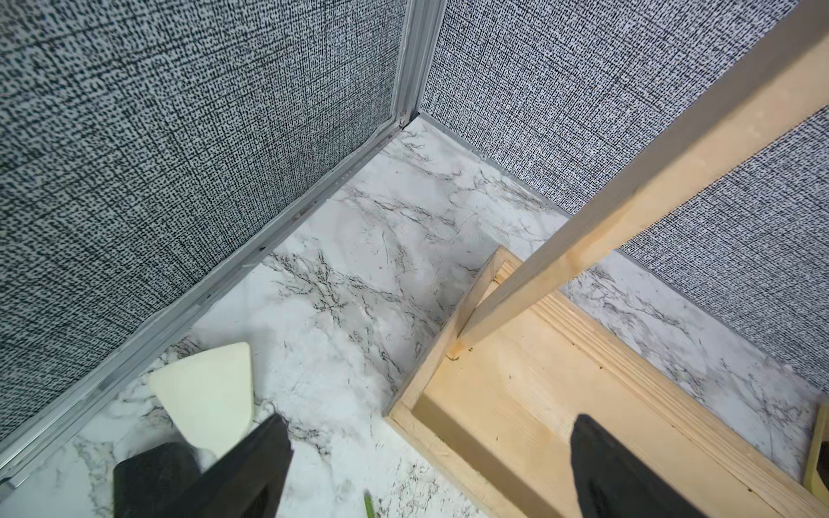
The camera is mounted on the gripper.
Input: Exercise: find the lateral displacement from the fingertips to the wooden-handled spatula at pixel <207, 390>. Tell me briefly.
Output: 18.6 centimetres left or so.
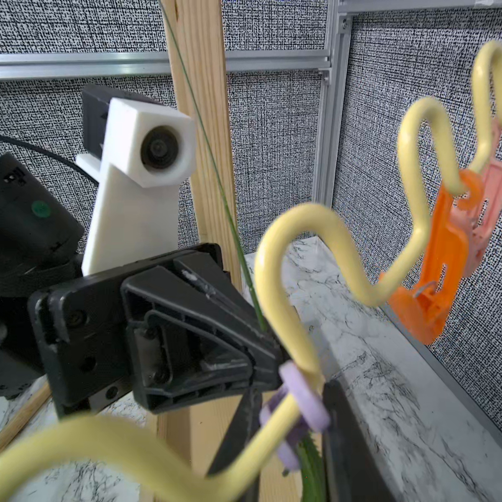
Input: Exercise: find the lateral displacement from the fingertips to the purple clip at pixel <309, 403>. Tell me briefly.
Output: 0.5 centimetres right or so.
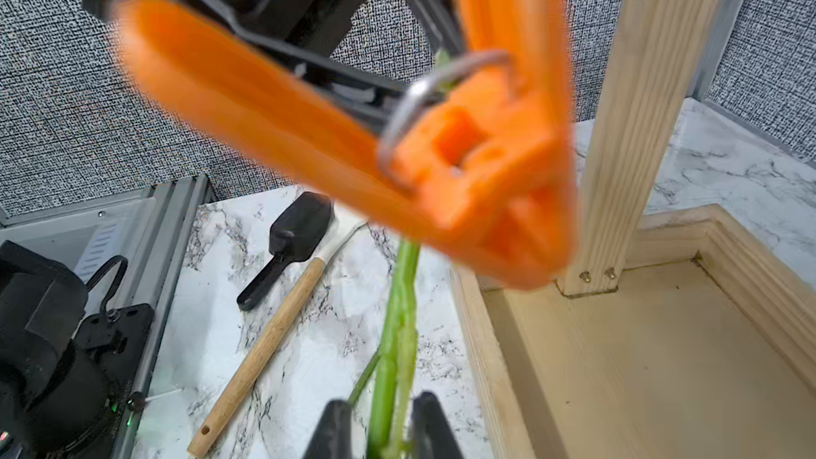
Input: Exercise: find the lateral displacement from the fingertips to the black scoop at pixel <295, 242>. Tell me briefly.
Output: 9.1 centimetres left or so.
